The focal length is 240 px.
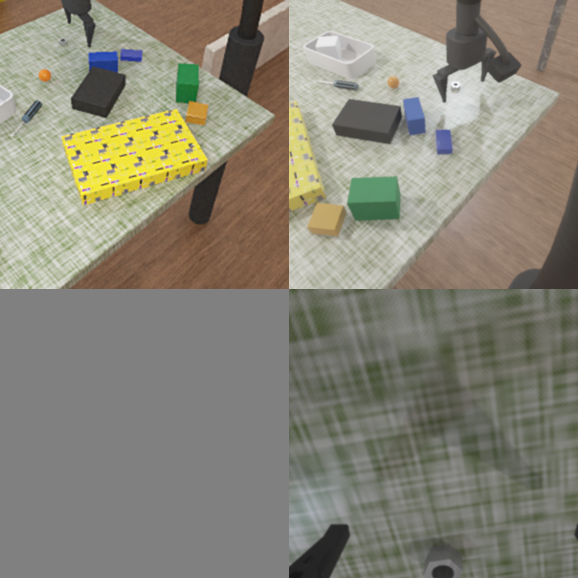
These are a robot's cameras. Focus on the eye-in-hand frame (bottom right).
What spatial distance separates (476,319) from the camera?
96mm

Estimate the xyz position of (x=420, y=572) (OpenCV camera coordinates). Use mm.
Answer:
(-8, 84, 149)

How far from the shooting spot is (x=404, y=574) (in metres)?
0.15

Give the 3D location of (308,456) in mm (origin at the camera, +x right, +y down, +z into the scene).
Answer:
(-60, 11, 125)

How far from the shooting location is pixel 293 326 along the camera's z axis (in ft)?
0.34

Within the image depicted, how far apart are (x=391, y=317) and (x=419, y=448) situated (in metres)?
0.06

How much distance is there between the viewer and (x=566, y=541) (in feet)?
0.44

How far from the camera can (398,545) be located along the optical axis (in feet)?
0.47

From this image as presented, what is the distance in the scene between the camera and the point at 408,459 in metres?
0.12

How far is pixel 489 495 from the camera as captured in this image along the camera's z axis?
0.414 ft

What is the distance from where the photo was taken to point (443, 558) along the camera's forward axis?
0.13 m

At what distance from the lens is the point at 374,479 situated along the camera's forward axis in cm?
12.7

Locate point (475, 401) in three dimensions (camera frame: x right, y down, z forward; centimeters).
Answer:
(2.0, -1.5, 10.8)
